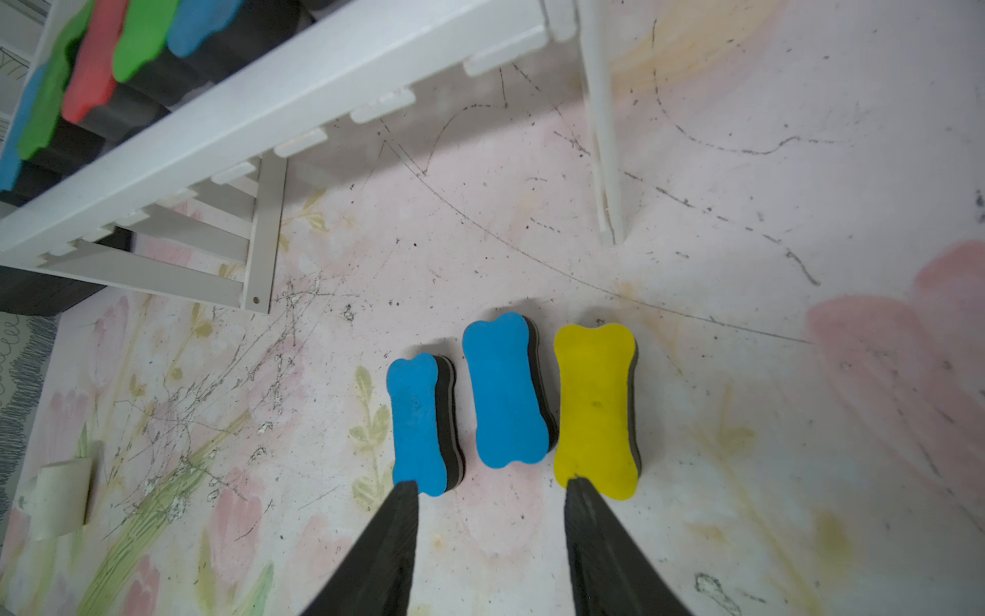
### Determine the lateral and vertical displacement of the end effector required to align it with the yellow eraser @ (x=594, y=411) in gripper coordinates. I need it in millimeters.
You'd move 47 mm right and 23 mm down.

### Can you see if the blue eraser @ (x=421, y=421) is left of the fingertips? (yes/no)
Yes.

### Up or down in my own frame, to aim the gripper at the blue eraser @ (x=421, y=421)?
Shift down.

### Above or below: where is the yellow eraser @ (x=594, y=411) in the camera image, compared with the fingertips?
The yellow eraser @ (x=594, y=411) appears above the fingertips in the camera image.

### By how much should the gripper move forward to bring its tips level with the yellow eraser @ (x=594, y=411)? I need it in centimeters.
5.7 cm more.

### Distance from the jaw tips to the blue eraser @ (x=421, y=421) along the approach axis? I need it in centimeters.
Around 8.2 cm to go.

